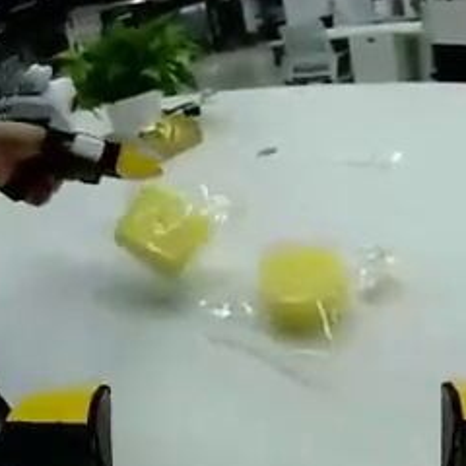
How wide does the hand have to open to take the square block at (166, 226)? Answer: About 0.097m.
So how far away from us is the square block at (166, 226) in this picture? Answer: About 0.419m.
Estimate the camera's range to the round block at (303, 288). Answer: About 0.340m.
